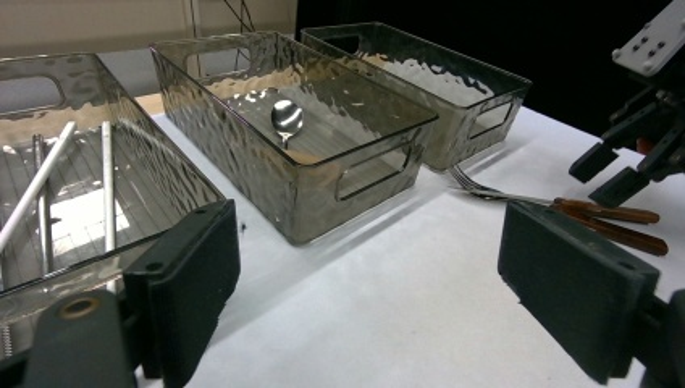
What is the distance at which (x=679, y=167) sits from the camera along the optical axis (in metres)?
0.269

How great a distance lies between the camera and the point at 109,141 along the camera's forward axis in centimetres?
32.6

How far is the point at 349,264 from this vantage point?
263 mm

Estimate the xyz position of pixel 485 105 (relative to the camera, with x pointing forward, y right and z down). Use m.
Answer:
(0.349, 0.143, -0.089)

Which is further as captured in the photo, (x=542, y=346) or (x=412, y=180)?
(x=412, y=180)

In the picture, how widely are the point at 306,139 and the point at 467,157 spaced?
0.185 metres

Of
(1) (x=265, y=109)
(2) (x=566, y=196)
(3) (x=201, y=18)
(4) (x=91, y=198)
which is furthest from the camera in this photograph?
(3) (x=201, y=18)

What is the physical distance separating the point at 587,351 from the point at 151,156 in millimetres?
295

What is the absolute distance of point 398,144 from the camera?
0.280 metres

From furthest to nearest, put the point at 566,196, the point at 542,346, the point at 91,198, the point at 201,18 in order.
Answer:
the point at 201,18
the point at 566,196
the point at 91,198
the point at 542,346

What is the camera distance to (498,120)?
0.397 m

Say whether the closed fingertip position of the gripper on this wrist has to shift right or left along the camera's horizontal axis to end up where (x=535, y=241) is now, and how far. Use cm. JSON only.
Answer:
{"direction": "right", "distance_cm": 3.5}

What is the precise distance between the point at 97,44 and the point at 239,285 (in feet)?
5.130

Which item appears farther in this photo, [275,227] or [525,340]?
[275,227]

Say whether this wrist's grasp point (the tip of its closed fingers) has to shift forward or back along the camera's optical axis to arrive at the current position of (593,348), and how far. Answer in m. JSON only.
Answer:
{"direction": "back", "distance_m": 0.046}

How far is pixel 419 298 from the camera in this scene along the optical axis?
0.809 feet

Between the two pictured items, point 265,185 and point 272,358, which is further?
point 265,185

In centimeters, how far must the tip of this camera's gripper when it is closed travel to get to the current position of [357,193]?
16.8

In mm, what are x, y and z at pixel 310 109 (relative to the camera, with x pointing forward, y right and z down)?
(439, -39, -107)

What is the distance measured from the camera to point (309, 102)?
438mm

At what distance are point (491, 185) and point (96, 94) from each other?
1.337 ft

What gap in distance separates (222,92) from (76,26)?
4.222 feet

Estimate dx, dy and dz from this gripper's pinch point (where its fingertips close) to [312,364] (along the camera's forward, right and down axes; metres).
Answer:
(0.088, -0.027, 0.091)

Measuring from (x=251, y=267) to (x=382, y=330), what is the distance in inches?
3.94

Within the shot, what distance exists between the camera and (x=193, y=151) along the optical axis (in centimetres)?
34.9

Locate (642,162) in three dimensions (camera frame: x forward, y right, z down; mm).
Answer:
(288, 249, -27)

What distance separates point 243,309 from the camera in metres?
0.223
